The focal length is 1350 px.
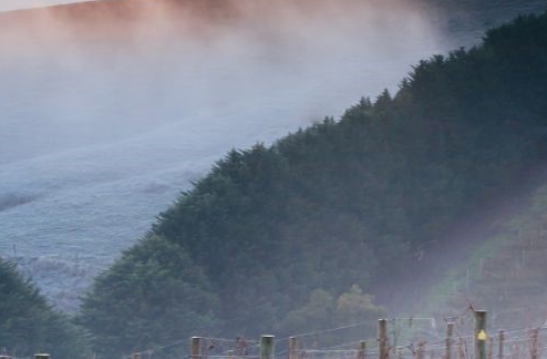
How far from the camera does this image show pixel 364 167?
6817 centimetres

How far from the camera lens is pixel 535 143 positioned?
244 ft

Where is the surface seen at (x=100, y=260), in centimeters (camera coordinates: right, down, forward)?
(-876, 412, 6926)

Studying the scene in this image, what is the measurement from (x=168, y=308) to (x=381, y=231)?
45.1ft

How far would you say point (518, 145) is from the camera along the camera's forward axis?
73.3 meters

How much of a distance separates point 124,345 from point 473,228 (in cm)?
2112

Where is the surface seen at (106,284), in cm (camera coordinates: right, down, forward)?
(-695, 437, 5716)

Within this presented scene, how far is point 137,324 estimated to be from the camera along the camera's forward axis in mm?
55653

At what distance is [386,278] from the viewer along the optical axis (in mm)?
64474

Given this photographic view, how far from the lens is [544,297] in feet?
193

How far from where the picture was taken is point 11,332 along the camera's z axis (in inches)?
2112

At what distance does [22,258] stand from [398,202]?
1913cm

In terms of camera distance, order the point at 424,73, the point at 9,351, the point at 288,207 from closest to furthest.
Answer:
the point at 9,351
the point at 288,207
the point at 424,73

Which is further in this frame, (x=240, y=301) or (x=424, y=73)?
(x=424, y=73)

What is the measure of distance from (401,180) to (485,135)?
724cm

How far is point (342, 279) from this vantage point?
61.8m

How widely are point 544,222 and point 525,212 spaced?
225 cm

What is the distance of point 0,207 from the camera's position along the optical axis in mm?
77924

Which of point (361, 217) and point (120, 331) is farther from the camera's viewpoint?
point (361, 217)

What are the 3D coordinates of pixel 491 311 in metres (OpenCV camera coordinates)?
(9.30, 5.66, 57.47)

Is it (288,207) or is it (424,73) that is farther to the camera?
(424,73)

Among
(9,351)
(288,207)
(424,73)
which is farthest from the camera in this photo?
(424,73)

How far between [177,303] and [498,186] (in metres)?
22.0
